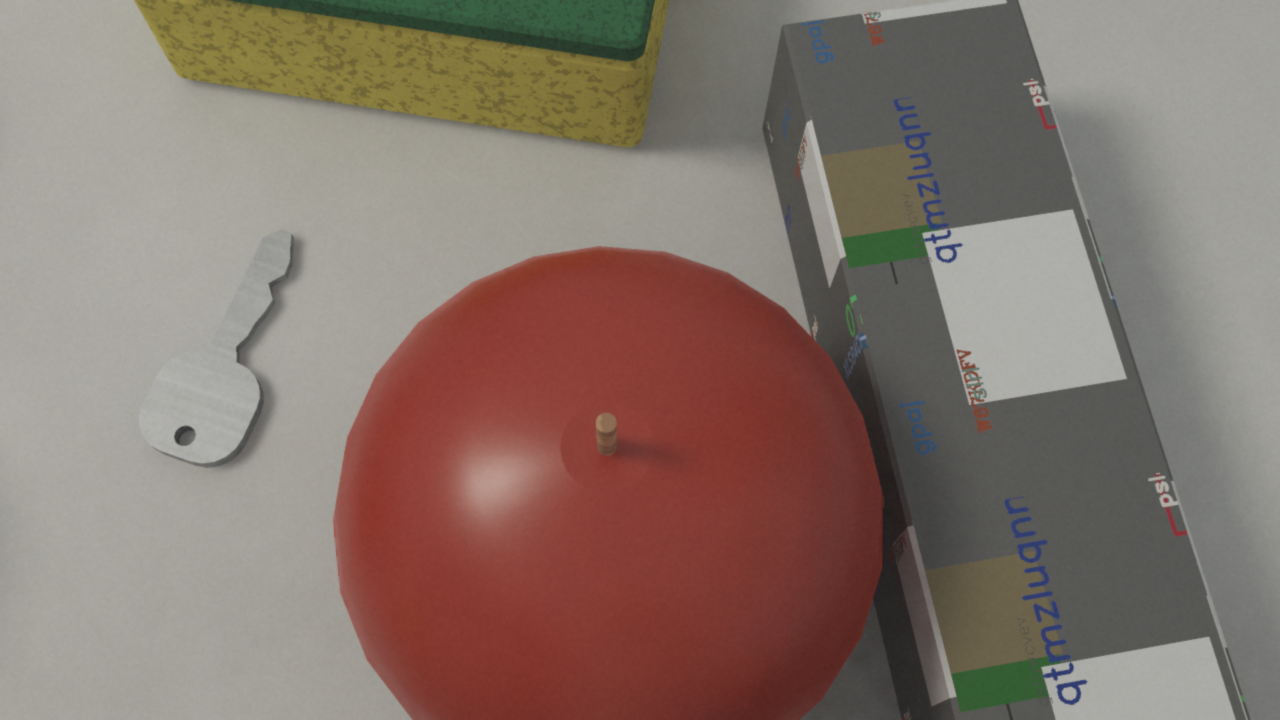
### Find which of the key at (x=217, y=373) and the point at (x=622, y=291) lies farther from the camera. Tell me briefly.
Probably the key at (x=217, y=373).

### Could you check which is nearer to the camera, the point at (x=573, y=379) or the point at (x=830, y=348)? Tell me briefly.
Going with the point at (x=573, y=379).

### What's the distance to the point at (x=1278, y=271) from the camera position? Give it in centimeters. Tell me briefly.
Somewhere near 26.5 cm.

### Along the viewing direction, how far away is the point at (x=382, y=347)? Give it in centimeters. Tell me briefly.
Close to 25.7 cm.

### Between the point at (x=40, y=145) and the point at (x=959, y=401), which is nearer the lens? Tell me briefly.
It's the point at (x=959, y=401).

